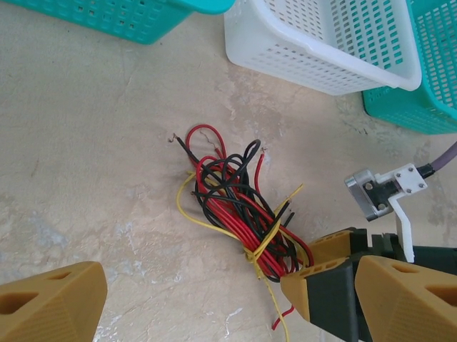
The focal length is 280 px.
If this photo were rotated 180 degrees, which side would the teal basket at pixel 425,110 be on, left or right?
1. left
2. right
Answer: 1.
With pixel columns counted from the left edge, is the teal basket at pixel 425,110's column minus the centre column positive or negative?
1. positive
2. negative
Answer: 1.
